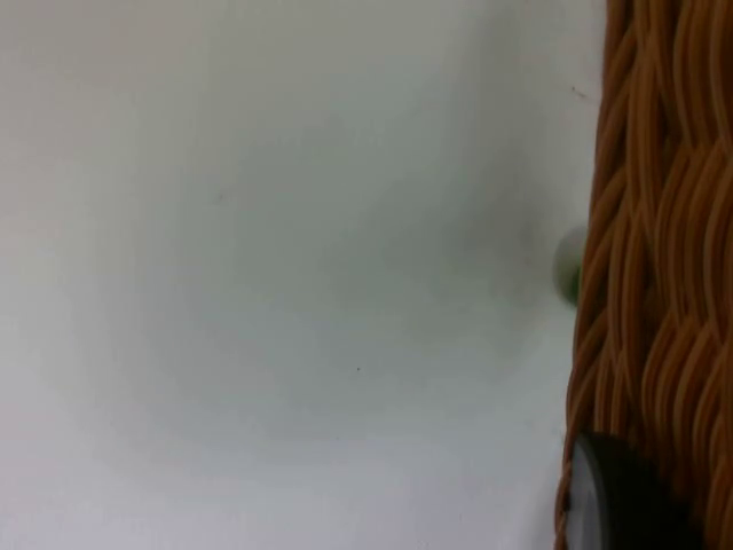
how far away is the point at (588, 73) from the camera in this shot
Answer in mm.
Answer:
399 mm, roughly.
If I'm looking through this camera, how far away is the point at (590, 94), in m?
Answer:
It's about 0.400 m away.
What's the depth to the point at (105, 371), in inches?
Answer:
The depth is 10.8 in.
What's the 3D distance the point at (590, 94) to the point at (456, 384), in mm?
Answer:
Looks like 183 mm.
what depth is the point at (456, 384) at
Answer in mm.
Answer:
356 mm, roughly.
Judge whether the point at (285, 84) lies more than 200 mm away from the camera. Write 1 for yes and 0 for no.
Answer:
1
